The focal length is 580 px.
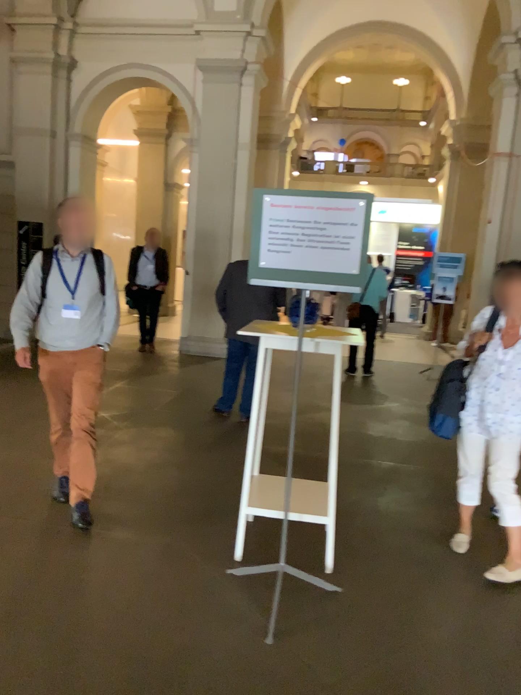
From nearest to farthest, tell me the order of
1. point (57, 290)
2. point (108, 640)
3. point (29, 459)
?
point (108, 640), point (57, 290), point (29, 459)

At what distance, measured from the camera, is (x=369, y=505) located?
146 inches

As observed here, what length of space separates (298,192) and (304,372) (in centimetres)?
76

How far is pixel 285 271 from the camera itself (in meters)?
2.41

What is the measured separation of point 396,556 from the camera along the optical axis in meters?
3.06

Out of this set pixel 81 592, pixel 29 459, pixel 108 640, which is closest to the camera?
pixel 108 640

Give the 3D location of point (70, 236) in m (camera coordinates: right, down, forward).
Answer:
(-1.07, -0.61, 3.22)

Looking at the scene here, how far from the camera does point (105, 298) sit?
3.40 meters

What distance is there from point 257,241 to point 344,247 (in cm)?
36

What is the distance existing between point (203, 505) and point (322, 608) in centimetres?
117

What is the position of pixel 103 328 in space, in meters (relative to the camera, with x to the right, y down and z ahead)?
(-0.93, -0.10, 3.38)

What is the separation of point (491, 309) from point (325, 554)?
1.56m

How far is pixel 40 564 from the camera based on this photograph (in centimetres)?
274

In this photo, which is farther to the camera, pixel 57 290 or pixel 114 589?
pixel 57 290

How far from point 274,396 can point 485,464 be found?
1.42m

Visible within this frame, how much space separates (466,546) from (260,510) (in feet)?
3.90

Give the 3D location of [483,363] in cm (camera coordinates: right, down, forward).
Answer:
(119, 10, 309)

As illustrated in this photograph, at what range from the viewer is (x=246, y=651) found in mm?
2242

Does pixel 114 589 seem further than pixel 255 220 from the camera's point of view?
Yes

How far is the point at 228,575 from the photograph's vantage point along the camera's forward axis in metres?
2.75

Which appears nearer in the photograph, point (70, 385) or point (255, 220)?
point (255, 220)

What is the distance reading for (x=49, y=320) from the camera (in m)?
3.26

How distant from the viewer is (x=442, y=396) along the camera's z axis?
3074mm
